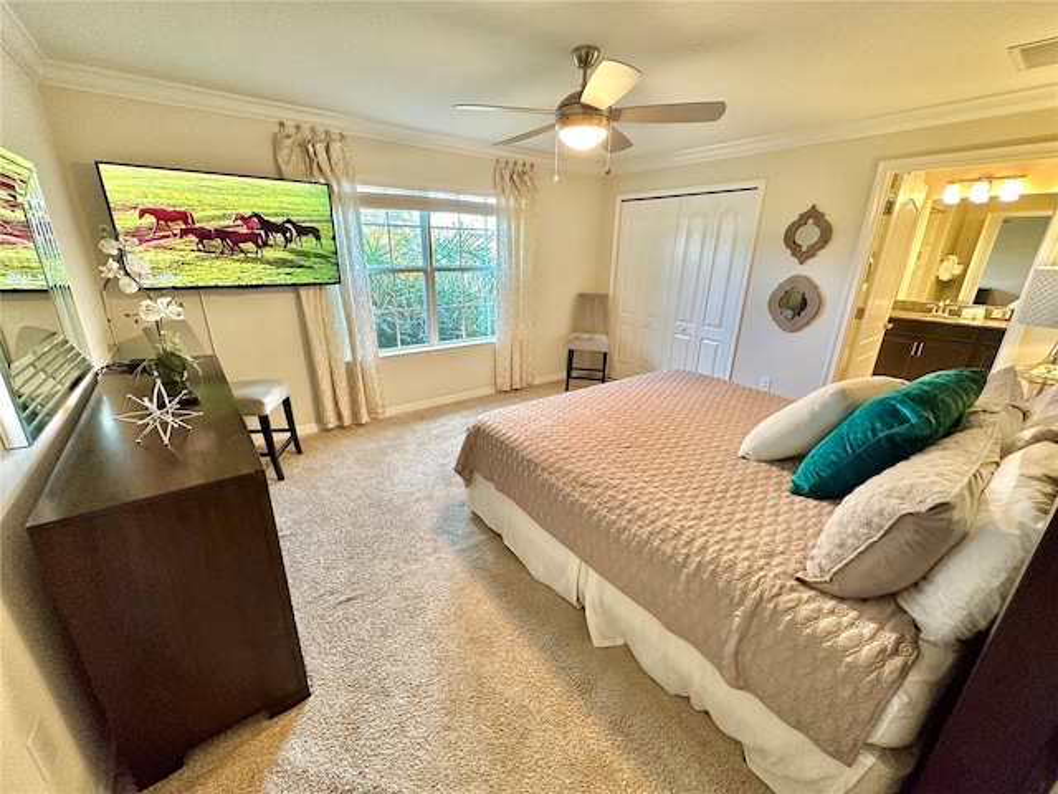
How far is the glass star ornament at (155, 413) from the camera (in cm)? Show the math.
Edge pixels: (113, 417), (203, 413)
Real size: about 29.0 cm
Size in the image = sqrt((203 - 113)^2 + (417 - 413)^2) = 90 px
Focal length: about 410 px
Depth = focal length * real size / size in the image = 410 * 29.0 / 90 = 132.1 cm
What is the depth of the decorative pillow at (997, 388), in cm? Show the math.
Edge pixels: (974, 404), (1025, 404)
Real size: about 20.2 cm
Size in the image = 1025 - 974 = 51 px
Depth = focal length * real size / size in the image = 410 * 20.2 / 51 = 162.4 cm
